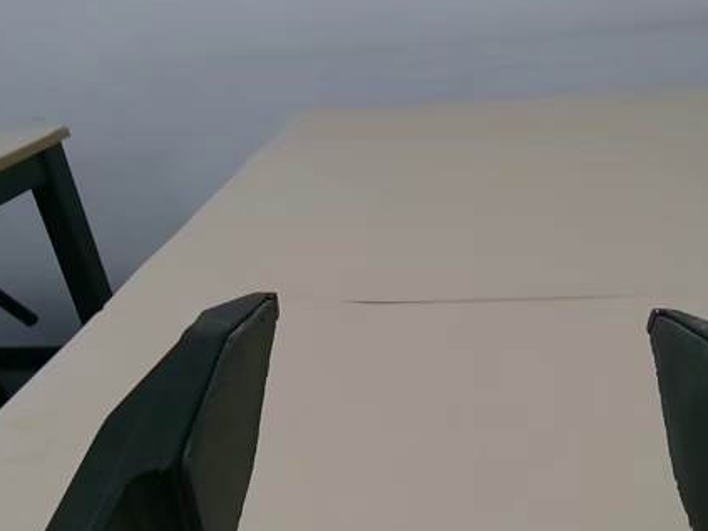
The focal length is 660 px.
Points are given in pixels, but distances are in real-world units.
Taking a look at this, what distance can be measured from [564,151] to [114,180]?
3.988 ft

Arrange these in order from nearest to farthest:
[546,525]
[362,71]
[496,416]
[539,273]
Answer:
[546,525]
[496,416]
[539,273]
[362,71]

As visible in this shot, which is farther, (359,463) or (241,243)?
(241,243)

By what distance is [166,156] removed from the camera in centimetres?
155.0

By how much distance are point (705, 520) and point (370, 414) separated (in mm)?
254

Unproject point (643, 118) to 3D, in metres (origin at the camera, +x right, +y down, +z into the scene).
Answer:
(0.336, -0.172, 0.747)

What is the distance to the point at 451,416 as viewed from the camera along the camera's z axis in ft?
1.073

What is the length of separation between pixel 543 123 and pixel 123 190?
1.128 meters

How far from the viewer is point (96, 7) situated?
1.434 meters

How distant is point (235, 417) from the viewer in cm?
9.8

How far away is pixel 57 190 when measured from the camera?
1.113 m

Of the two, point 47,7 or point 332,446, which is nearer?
point 332,446

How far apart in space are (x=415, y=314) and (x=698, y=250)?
8.04 inches

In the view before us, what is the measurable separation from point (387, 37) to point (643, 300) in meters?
1.021

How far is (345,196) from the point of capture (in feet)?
2.138

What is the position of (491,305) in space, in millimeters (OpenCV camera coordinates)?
(89, 26, 421)

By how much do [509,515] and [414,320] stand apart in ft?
0.566

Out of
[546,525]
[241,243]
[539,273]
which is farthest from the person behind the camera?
[241,243]

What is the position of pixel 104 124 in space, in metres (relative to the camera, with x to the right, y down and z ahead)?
(-0.554, -0.313, 1.553)

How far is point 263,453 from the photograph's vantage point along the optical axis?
0.326 m

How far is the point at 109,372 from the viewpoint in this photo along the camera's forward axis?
417mm

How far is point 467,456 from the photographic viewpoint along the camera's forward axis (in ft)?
0.980

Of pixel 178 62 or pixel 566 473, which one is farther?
pixel 178 62
